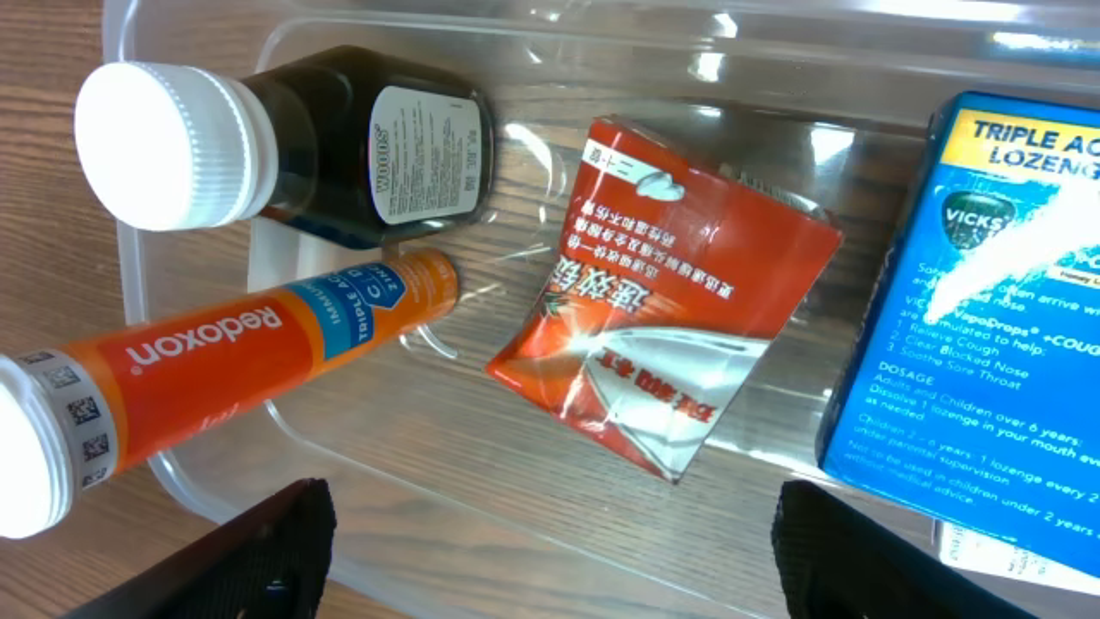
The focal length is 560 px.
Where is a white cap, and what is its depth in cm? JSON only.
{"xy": [174, 147], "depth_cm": 9.5}
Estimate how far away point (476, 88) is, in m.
0.19
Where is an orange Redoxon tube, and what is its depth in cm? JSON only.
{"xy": [226, 351], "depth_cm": 12.1}
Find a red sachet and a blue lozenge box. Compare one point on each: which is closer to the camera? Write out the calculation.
Red sachet: pixel (671, 318), depth ≈ 15.1 cm
Blue lozenge box: pixel (980, 293), depth ≈ 10.2 cm
Compare the depths: 10.2 < 15.1
Closer: blue lozenge box
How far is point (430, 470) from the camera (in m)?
0.24
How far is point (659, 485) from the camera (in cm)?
20.8
